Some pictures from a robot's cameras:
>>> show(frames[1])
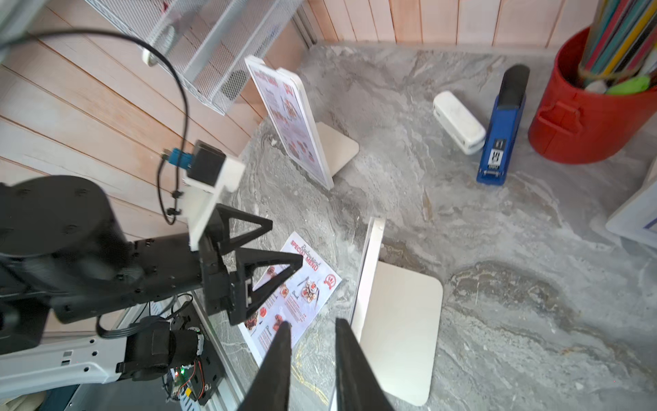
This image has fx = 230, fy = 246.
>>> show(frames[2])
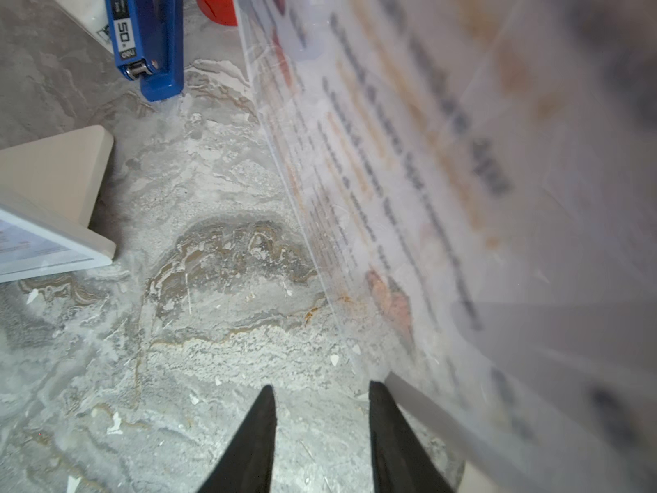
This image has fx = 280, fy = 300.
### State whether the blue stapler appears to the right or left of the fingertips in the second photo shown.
left

